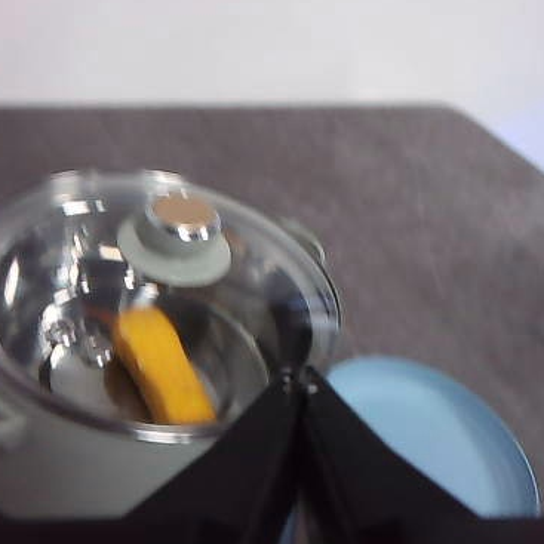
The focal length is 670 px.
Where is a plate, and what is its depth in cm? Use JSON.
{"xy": [424, 414], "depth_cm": 58.8}
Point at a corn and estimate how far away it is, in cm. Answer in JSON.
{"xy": [147, 344], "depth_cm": 46.9}
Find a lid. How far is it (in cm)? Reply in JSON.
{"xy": [95, 245], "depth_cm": 49.4}
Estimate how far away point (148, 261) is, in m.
0.399
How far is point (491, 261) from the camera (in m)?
0.834
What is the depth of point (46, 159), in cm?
73.7
